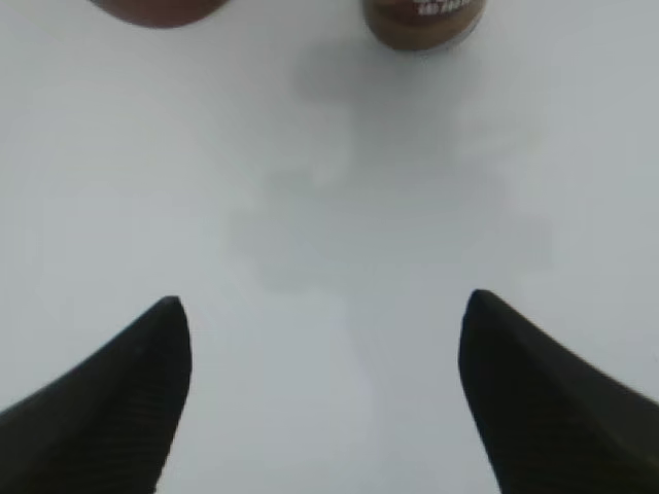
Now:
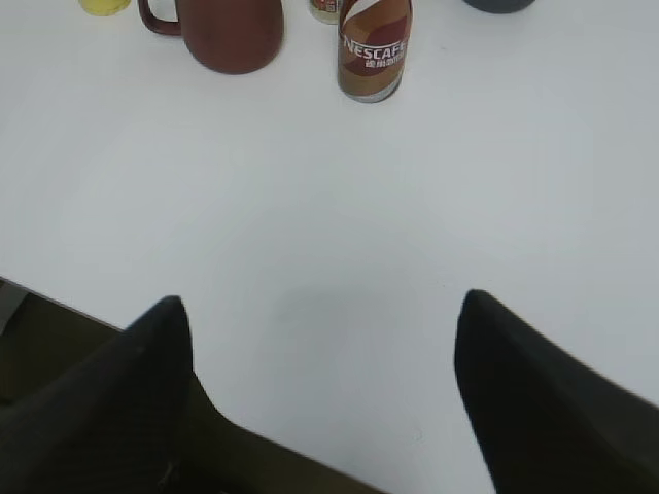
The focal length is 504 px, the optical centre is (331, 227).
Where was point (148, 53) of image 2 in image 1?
out of view
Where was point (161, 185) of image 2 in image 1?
[104, 258]
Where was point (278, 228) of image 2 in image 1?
[294, 320]
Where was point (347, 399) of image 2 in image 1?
out of view
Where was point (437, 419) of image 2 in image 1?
out of view
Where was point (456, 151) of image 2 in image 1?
[589, 138]
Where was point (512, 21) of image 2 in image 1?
out of view
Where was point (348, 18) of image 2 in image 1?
out of view
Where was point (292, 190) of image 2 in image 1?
[308, 247]
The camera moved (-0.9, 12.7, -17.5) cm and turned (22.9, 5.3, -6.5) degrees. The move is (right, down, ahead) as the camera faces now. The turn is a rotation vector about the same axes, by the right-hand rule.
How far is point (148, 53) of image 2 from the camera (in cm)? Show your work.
Same point in image 1: out of view, so can't triangulate
Depth by eye ≈ 45.4 cm
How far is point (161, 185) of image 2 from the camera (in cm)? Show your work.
Same point in image 1: (104, 258)
Lens distortion: small
With the camera's turn undone = (104, 258) rotated by (-22.9, -5.3, 6.5) degrees = (2, 450)
Parallax in y = 450 − 185 = 265 px
Pixels from centre = 450 − 227 = 223 px
Depth = (focal length × move down − pixels from centre × move ahead) ÷ parallax = (504 × 12.7 − 223 × (-17.5)) ÷ 265 = (6400.8 − (-3902.5)) ÷ 265 = 10303.3 ÷ 265 = 38.9 cm
